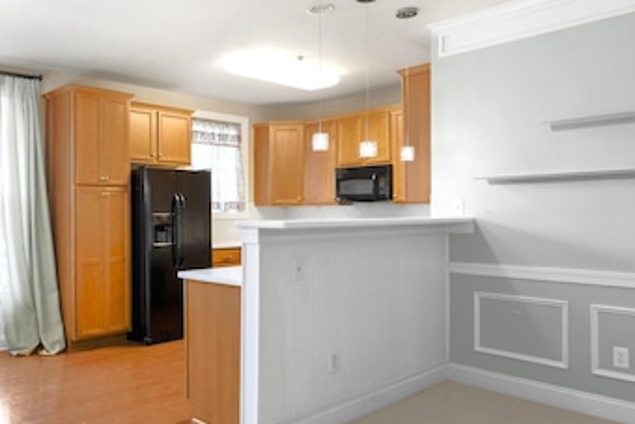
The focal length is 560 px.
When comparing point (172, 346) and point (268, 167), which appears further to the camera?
point (268, 167)

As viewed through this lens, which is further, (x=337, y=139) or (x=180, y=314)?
(x=337, y=139)

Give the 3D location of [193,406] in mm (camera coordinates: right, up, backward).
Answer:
(-752, -1164, -3266)

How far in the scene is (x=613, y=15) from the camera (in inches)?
144

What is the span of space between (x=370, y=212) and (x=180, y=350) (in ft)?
9.09

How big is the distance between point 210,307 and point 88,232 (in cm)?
231

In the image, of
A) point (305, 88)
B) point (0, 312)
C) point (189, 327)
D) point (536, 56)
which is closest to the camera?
point (189, 327)

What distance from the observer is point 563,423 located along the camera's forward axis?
3.53 meters

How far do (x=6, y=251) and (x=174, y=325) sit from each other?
171 cm

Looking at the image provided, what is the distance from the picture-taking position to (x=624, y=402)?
11.9 feet

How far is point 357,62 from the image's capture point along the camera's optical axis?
5.35 meters

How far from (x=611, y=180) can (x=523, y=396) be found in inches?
58.6

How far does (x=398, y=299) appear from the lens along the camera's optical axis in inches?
151

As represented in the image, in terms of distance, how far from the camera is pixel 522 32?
4014 millimetres

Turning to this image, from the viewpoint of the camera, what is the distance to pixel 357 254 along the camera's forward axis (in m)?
3.47

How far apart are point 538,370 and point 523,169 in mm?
1329

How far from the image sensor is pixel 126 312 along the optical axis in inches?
203

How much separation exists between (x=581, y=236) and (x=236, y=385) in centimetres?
234

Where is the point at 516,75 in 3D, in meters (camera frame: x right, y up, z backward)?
(1.30, 0.91, -4.05)

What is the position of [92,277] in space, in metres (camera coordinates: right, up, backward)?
(-2.09, -0.61, -4.93)

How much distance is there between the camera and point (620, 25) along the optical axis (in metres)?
3.64

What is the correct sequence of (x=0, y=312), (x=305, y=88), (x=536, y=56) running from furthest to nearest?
(x=305, y=88), (x=0, y=312), (x=536, y=56)

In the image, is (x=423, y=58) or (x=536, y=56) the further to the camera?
(x=423, y=58)
